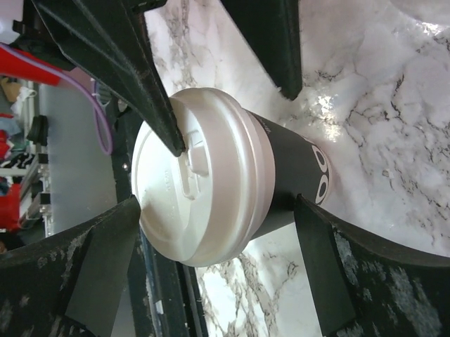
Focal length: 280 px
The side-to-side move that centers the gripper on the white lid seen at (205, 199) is 3 millimetres to the left.
